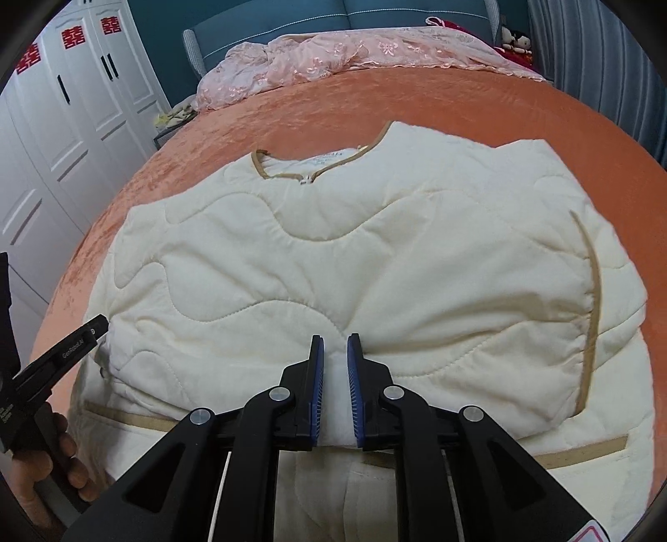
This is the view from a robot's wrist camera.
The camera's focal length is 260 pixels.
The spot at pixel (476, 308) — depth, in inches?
Roughly 4.3 in
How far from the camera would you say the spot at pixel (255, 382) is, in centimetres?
Roughly 11.2 cm
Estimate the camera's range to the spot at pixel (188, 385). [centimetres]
Roughly 11.4 cm
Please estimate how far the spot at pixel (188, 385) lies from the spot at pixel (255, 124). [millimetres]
Roughly 596 mm
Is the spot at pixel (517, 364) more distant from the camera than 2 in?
Yes
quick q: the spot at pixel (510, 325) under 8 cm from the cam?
No
